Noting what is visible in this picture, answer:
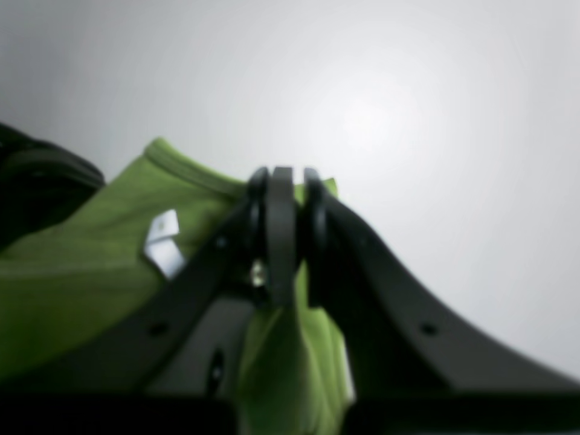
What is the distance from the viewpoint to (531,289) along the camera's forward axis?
0.602ft

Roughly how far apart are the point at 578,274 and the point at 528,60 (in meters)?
0.124

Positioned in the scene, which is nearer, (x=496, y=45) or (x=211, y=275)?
(x=211, y=275)

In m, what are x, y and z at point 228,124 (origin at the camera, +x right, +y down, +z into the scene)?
(-0.031, -0.047, 0.170)

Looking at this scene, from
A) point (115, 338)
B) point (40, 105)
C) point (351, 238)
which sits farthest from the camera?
point (40, 105)

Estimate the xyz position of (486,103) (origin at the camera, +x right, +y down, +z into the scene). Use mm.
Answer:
(107, -62, 178)

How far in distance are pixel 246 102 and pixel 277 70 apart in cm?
2.3

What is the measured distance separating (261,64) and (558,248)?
0.631ft

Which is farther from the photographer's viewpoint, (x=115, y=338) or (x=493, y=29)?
(x=493, y=29)

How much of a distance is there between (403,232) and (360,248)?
108 millimetres

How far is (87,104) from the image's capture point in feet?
0.542

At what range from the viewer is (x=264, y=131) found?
0.171 metres

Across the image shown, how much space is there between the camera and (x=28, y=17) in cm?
16.1

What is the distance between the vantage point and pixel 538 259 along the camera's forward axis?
0.600 feet

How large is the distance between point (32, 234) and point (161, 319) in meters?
0.125

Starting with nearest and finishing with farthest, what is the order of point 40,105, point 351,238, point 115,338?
point 115,338, point 351,238, point 40,105

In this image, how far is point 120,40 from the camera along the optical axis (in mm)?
164

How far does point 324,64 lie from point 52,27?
0.135 metres

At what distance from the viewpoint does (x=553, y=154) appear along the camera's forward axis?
0.595 ft

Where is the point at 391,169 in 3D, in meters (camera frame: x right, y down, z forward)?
(0.054, -0.026, 0.176)

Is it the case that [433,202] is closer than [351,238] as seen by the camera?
No

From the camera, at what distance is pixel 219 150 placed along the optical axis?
0.557ft

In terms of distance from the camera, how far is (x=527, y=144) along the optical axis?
180mm
